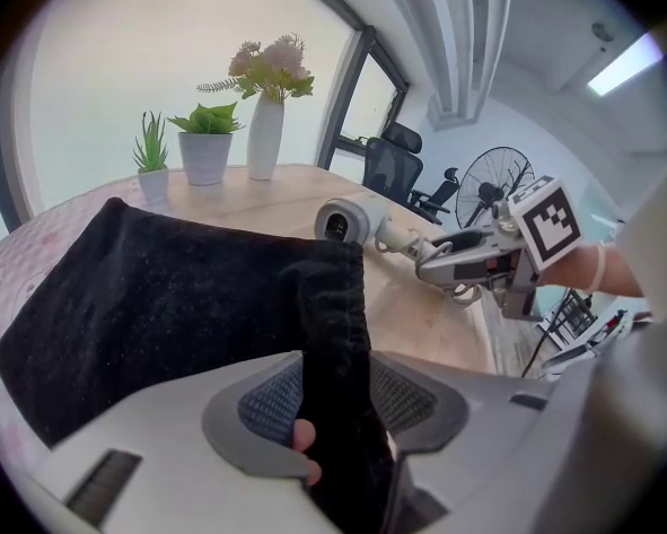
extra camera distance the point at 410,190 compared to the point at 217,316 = 47.8 inches
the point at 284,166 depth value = 21.9 inches
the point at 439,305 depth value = 8.1 inches
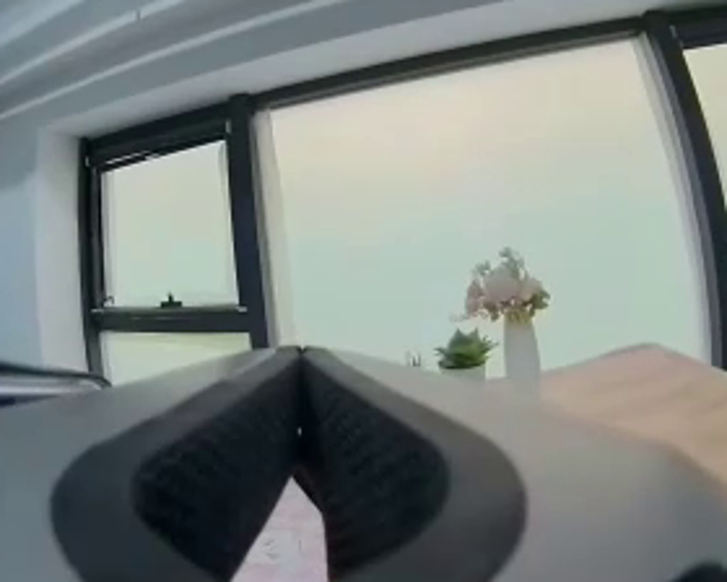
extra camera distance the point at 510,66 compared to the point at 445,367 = 15.2 inches
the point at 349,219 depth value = 59.2 inches
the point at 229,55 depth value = 44.6 inches
